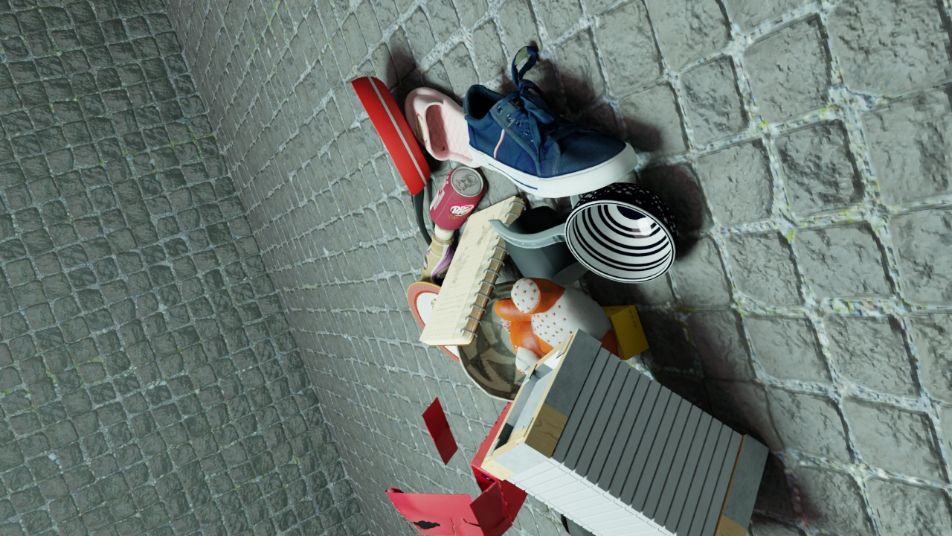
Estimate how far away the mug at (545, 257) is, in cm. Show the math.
Opposite edges: (510, 225), (585, 273)
Actual size across the line of sight ≈ 11.6 cm
Size in pixels = sqrt((585 - 510)^2 + (273 - 225)^2) = 89 px
Focal length ≈ 680 px
Distance from the camera = focal length * actual size / size in pixels = 680 * 11.6 / 89 = 88.6 cm
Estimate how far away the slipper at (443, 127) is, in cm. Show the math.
Opposite edges: (411, 91), (479, 166)
Actual size across the line of sight ≈ 15.6 cm
Size in pixels = sqrt((479 - 411)^2 + (166 - 91)^2) = 101 px
Distance from the camera = focal length * actual size / size in pixels = 680 * 15.6 / 101 = 105.0 cm
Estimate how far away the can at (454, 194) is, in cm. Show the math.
Opposite edges: (475, 168), (441, 229)
Actual size across the line of sight ≈ 11.0 cm
Size in pixels = sqrt((475 - 441)^2 + (229 - 168)^2) = 70 px
Distance from the camera = focal length * actual size / size in pixels = 680 * 11.0 / 70 = 106.9 cm
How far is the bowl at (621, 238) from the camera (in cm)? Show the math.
Opposite edges: (565, 232), (678, 232)
Actual size across the line of sight ≈ 12.4 cm
Size in pixels = 678 - 565 = 113 px
Distance from the camera = focal length * actual size / size in pixels = 680 * 12.4 / 113 = 74.6 cm
